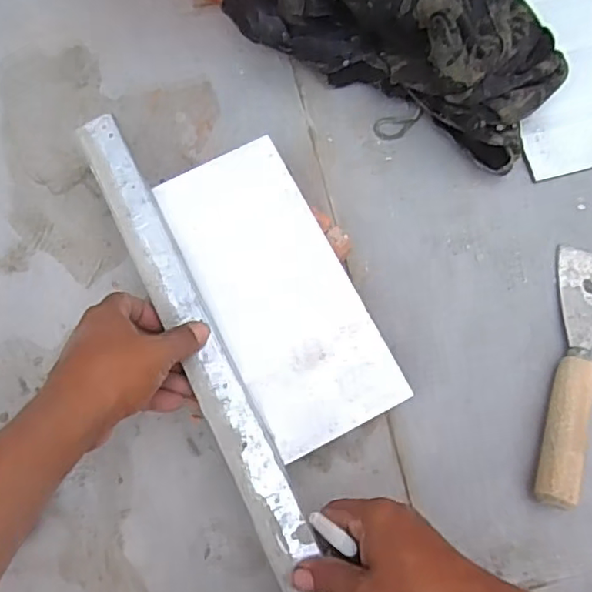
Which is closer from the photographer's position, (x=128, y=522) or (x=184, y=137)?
(x=128, y=522)

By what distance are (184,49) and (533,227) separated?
38.5 centimetres

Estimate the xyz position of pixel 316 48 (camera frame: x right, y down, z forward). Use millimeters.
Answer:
(18, -226, 531)

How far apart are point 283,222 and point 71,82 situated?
27.0 centimetres

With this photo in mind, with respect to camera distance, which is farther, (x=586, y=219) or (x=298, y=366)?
(x=586, y=219)

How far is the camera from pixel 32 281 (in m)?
0.54

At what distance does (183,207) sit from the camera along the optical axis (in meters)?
0.49

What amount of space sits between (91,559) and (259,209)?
313 millimetres

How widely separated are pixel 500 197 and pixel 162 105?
1.120 ft

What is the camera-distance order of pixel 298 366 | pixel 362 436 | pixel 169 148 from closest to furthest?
pixel 298 366 → pixel 362 436 → pixel 169 148

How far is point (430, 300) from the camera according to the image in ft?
1.78

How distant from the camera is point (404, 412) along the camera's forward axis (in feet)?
1.71

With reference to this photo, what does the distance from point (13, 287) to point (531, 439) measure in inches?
18.62

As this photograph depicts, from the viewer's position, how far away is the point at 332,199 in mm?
562

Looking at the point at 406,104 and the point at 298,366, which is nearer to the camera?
the point at 298,366

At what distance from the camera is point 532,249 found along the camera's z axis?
1.824ft

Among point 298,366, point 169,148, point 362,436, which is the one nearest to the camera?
point 298,366

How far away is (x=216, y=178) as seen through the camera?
19.58 inches

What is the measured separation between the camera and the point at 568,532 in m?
0.50

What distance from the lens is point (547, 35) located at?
542mm

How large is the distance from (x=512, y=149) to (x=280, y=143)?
214mm

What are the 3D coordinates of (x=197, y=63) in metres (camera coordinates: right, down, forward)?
(-0.099, -0.234, 0.586)

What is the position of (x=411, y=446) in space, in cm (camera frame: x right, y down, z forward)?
(9.8, 12.7, 51.6)
